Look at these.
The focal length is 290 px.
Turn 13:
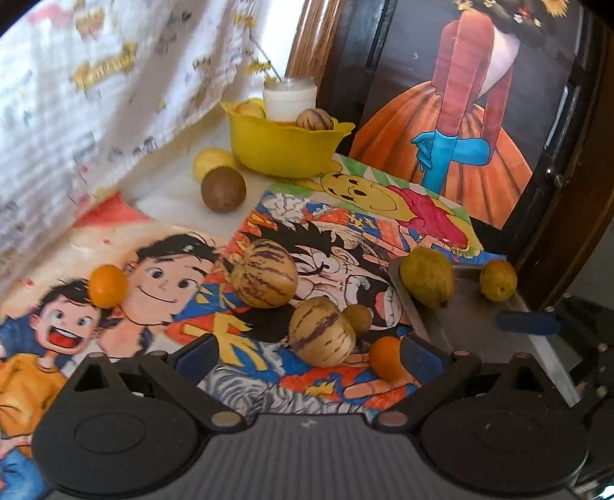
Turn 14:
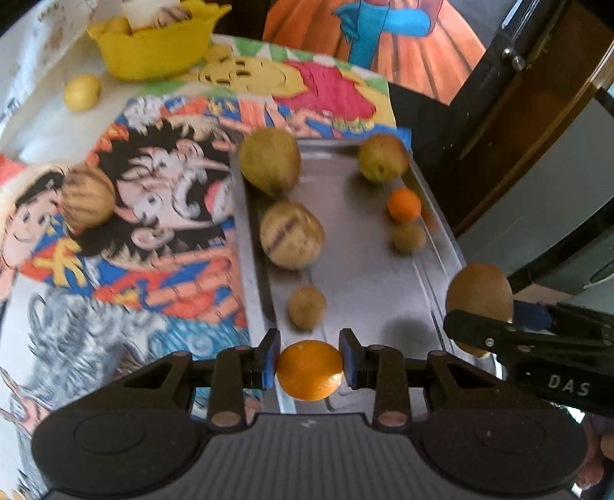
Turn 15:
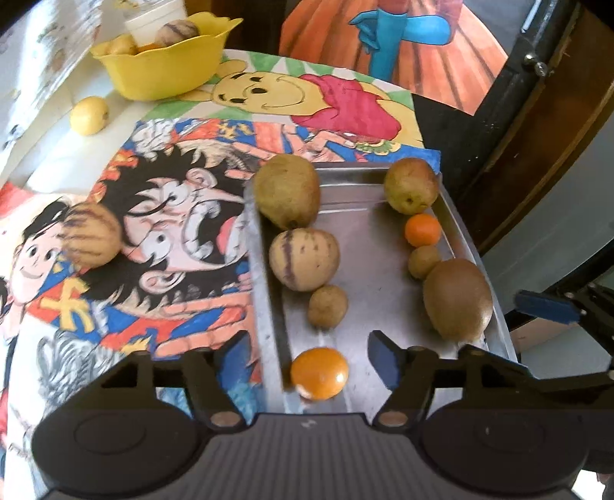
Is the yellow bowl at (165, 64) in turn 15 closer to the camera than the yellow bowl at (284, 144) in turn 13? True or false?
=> true
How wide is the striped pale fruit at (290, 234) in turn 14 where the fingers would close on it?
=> ~0.050 metres
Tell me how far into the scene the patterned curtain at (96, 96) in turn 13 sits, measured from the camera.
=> ~0.142 metres
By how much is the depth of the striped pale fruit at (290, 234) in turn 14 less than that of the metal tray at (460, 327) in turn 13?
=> 0.076 metres
